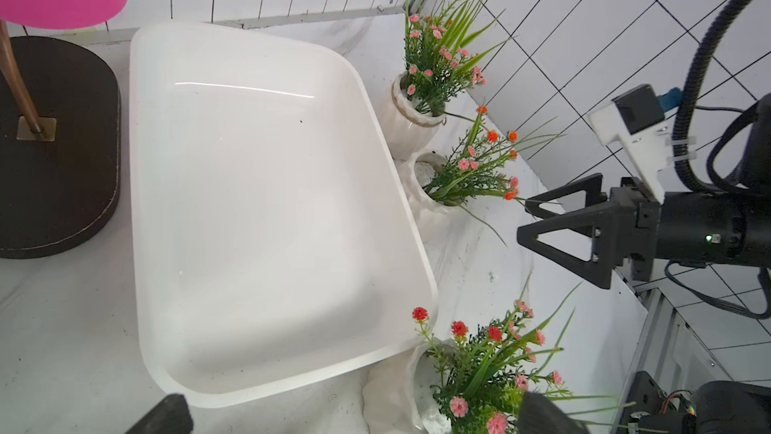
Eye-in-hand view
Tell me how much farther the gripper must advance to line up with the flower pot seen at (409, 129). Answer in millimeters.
roughly 388 mm
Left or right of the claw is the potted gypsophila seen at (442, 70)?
right
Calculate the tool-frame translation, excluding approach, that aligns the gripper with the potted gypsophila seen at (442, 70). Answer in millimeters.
right by 124 mm, up by 49 mm
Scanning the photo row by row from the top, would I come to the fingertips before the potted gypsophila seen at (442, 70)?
no
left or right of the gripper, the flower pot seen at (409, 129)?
right
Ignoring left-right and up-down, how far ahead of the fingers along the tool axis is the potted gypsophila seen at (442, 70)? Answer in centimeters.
roughly 39.6 cm
